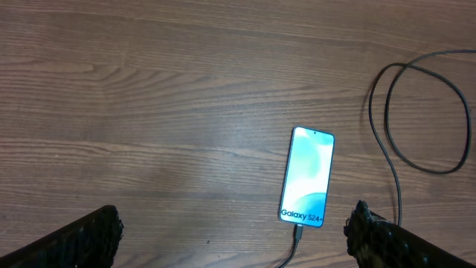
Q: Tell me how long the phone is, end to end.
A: 0.157 m
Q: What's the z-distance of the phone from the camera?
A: 0.409 m
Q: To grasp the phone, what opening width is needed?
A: 0.074 m
